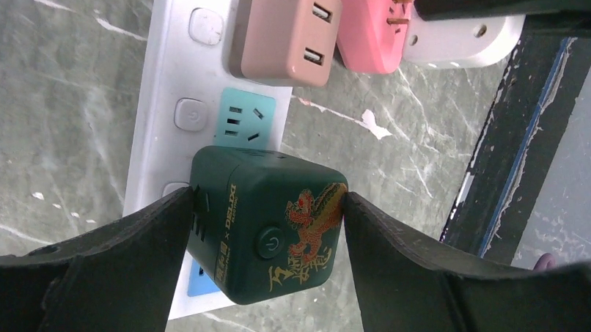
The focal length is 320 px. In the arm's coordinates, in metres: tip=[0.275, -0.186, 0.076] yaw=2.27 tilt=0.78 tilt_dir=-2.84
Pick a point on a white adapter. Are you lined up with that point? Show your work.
White adapter: at (470, 42)
Spot straight below the gripper: (267, 195)
Error right in the picture: about 0.093 m
Error up in the picture: about 0.072 m
Picture right, in the arm's axes = (cos(yaw), sin(yaw)) = (cos(2.27), sin(2.27)) = (-0.644, 0.765)
Picture up, in the arm's axes = (-sin(yaw), cos(yaw)) = (-0.765, -0.644)
Move = error right * picture right + error up * picture up = 0.093 * (-0.644, 0.765) + 0.072 * (-0.765, -0.644) = (-0.115, 0.025) m
New position = tip + move = (0.275, -0.186) + (-0.115, 0.025) = (0.160, -0.161) m
Length of the move = sqrt((-0.115)^2 + 0.025^2) = 0.118 m
Lined up (within 0.02 m)? 0.118 >= 0.02, so no
